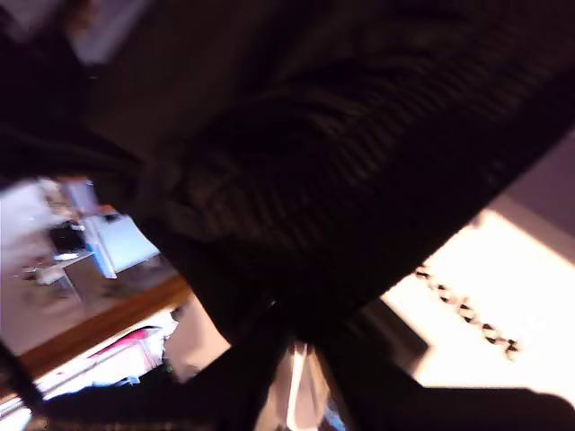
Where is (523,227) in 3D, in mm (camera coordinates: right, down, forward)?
(121, 6, 215)

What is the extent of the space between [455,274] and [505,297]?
31 mm

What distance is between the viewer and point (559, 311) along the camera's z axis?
8.57 inches

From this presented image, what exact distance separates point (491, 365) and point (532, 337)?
3.9 centimetres

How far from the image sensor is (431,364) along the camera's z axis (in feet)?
0.996

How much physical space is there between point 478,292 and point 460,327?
0.113 ft

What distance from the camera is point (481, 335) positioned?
260mm

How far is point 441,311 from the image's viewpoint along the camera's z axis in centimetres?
27.9

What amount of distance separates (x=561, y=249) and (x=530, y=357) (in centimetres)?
7.4

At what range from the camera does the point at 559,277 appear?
211 millimetres

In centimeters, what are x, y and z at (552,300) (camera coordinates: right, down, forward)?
(13.8, 4.5, 21.8)

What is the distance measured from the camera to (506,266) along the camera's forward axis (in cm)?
22.9

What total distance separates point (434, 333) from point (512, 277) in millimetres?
83

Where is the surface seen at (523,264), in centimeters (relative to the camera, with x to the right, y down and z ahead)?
(12.4, 2.7, 22.2)

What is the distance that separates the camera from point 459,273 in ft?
0.836

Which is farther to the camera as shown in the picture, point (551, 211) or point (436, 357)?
point (436, 357)

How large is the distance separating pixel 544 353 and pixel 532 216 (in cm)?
8.2

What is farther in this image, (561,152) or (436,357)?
(436,357)

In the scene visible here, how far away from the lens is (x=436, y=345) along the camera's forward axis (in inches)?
11.57

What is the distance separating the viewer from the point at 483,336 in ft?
0.848
